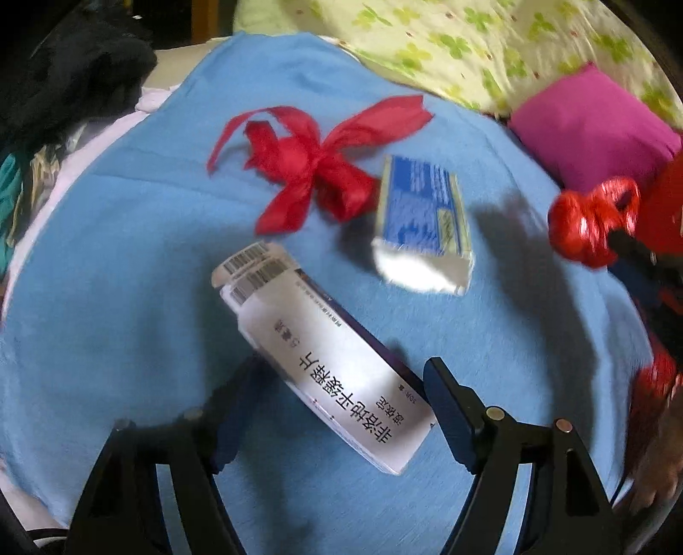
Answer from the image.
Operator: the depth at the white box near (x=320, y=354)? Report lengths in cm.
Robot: 10.2 centimetres.
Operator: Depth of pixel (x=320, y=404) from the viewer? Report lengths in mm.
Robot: 95 millimetres.
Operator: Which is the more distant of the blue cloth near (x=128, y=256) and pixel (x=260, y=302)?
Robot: The blue cloth near (x=128, y=256).
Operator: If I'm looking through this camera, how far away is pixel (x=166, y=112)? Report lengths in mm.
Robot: 256 millimetres.
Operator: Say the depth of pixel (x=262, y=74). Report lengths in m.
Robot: 0.322 metres.
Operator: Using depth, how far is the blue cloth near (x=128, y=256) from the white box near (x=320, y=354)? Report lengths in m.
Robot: 0.155 metres.
